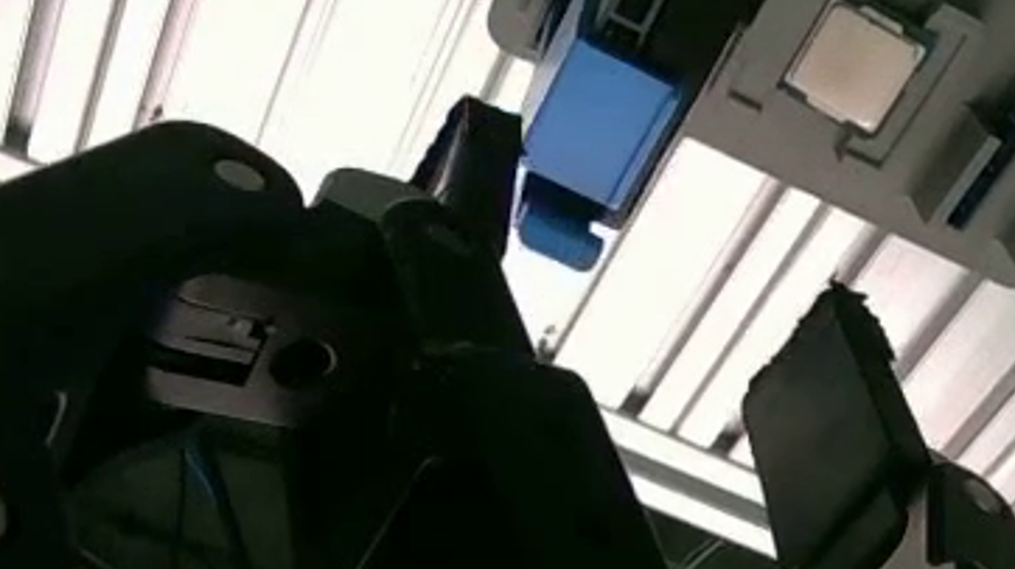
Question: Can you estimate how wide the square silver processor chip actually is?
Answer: 3.3 cm

